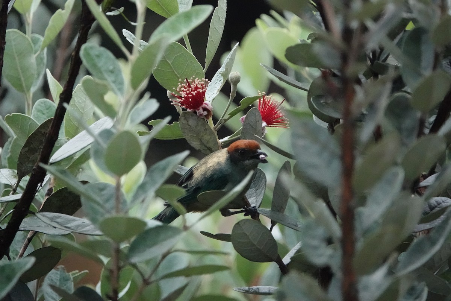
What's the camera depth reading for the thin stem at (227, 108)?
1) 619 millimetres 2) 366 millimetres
1
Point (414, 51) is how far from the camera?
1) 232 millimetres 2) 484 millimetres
2
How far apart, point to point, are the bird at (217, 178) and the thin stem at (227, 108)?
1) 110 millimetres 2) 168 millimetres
2
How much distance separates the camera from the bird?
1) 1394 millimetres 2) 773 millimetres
2
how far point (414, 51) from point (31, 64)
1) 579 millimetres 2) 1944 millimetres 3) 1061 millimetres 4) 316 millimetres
4
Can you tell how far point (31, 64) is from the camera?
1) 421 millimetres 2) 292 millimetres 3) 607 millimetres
3
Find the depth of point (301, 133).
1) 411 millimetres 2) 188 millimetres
1
